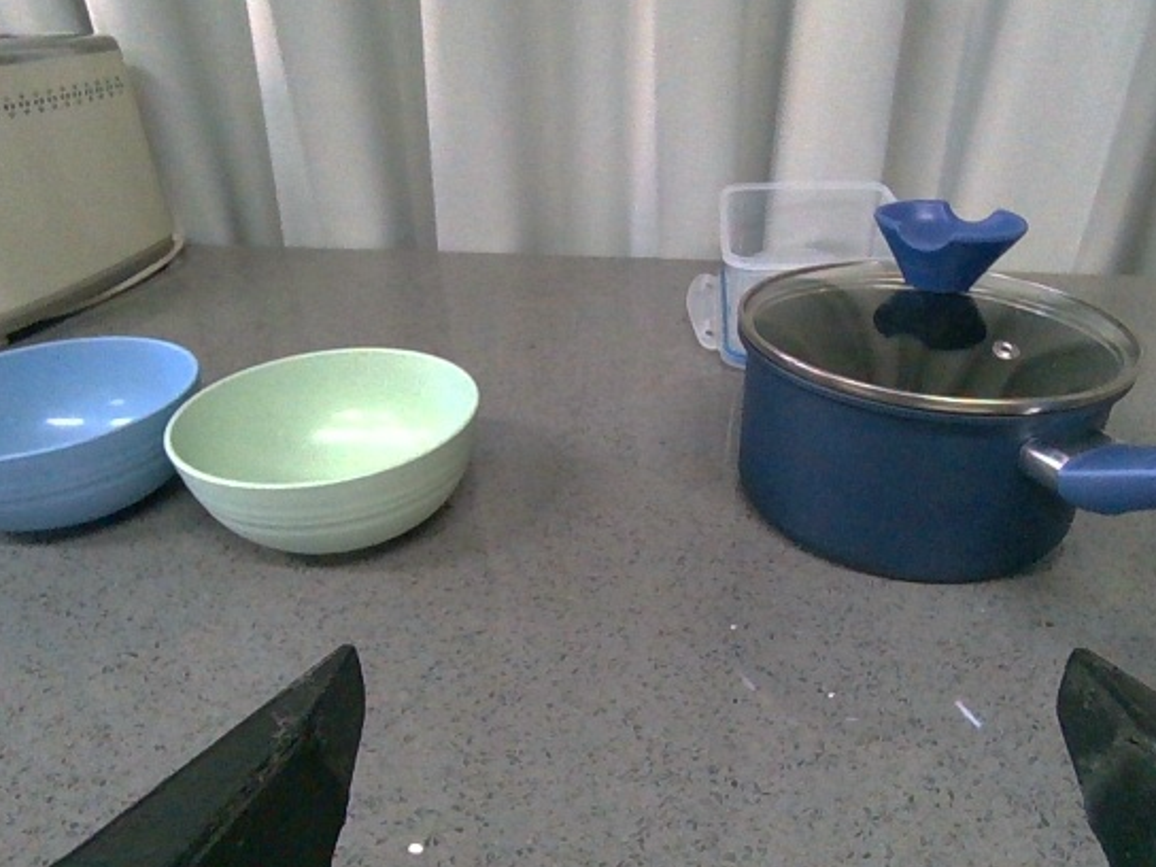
For the green bowl located at (319, 453), the width is 128 millimetres.
Of the two, the pot and the green bowl located at (319, 453), the farther is the green bowl.
The camera is separated from the blue bowl located at (56, 426) by 455 millimetres.
As the crow flies, the blue bowl located at (56, 426) to the pot located at (929, 404) is 445 millimetres.
